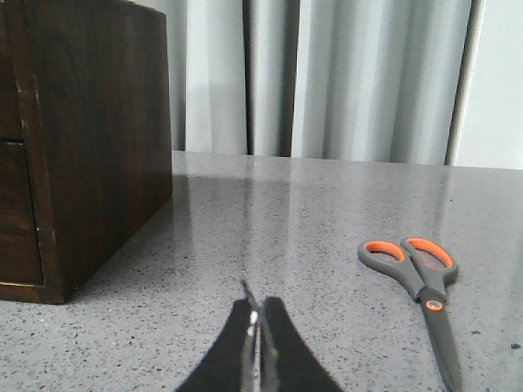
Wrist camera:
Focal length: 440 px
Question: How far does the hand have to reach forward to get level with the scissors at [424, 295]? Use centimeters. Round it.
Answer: 18 centimeters.

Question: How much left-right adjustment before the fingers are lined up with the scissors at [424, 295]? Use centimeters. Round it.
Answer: Right by 12 centimeters.

